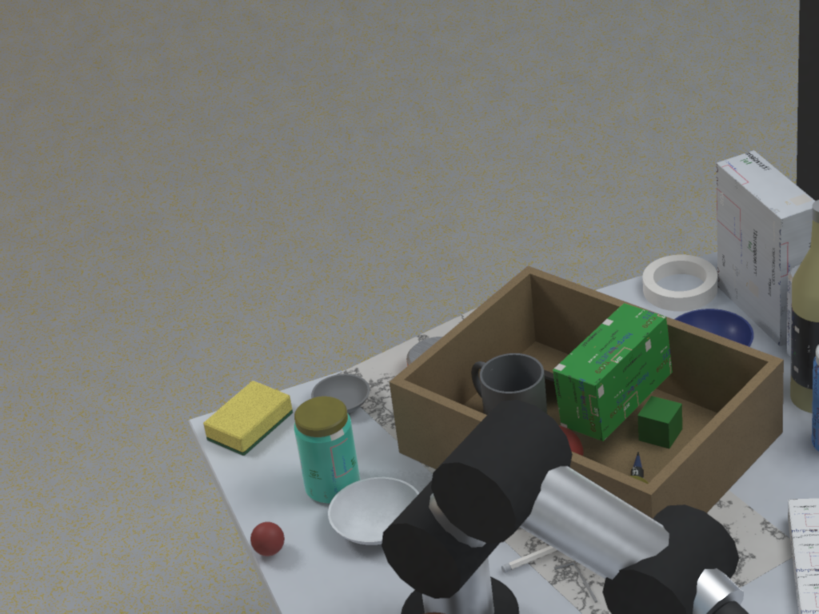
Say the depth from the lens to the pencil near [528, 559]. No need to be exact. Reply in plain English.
The depth at the pencil near [528, 559] is 8 ft.

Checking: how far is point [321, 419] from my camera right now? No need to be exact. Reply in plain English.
Looking through the camera, point [321, 419] is about 8 ft away.

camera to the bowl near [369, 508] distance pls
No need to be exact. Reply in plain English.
The bowl near [369, 508] lies at roughly 8 ft from the camera.

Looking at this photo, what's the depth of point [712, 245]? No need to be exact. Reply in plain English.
From the lens, point [712, 245] is about 13 ft away.

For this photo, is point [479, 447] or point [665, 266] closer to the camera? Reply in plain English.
The nearer to the camera, of point [479, 447] and point [665, 266], is point [479, 447].

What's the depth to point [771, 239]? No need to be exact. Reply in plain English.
Relative to the camera, point [771, 239] sits at a depth of 8 ft.

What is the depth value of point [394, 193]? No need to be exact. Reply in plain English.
The range from the camera to point [394, 193] is 14 ft.

